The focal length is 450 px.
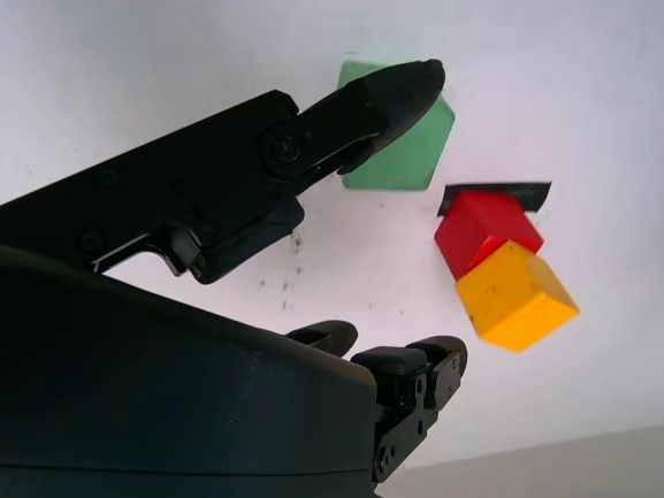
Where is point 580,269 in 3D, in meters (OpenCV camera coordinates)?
(0.229, 0.019, 0.410)

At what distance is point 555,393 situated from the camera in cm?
60.8

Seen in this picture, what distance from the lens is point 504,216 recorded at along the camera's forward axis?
30.0 centimetres

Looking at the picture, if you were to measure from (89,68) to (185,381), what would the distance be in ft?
0.725

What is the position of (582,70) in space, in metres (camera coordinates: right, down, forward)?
(0.149, -0.106, 0.265)

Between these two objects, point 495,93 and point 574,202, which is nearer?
point 495,93

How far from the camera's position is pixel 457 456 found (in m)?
0.737

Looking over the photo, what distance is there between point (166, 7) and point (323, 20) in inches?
2.92

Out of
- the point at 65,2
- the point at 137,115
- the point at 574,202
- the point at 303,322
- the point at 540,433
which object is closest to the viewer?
the point at 65,2

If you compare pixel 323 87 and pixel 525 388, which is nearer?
pixel 323 87

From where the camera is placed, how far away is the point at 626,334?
515 millimetres

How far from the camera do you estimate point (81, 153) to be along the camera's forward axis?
0.257m

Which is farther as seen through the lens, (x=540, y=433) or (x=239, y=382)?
(x=540, y=433)

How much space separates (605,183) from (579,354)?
28.3cm

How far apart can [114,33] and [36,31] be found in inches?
1.31

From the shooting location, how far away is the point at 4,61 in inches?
8.55

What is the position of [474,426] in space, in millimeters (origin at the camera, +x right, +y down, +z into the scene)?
(209, 259, 650)

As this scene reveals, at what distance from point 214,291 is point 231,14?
0.687 feet

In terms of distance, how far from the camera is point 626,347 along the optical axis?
54.1 cm

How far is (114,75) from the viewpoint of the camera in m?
0.230

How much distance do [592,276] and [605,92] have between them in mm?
203

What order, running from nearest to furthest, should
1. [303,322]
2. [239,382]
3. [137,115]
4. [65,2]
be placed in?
[239,382]
[65,2]
[137,115]
[303,322]

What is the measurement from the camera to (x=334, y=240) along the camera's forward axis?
0.340 metres
